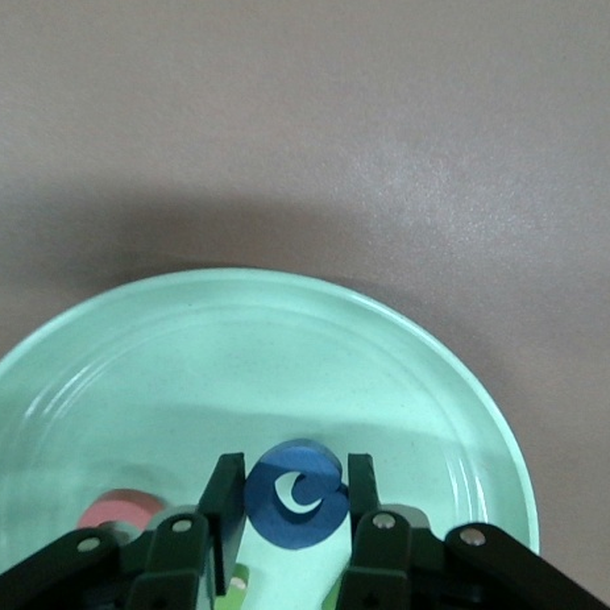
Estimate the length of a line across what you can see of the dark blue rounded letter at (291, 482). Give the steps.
Real size: about 3.2 cm
Opposite edges: (282, 443), (307, 547)
Apparent size = sqrt((307 - 282)^2 + (547 - 443)^2) = 107 px
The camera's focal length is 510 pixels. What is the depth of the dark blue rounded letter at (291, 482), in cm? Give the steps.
Depth = focal length * real size / apparent size = 510 * 3.2 / 107 = 15.3 cm
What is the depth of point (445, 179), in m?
0.173
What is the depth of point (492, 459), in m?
0.169
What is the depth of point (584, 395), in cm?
18.5
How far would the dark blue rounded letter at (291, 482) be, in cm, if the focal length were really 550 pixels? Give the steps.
Depth = focal length * real size / apparent size = 550 * 3.2 / 107 = 16.4 cm
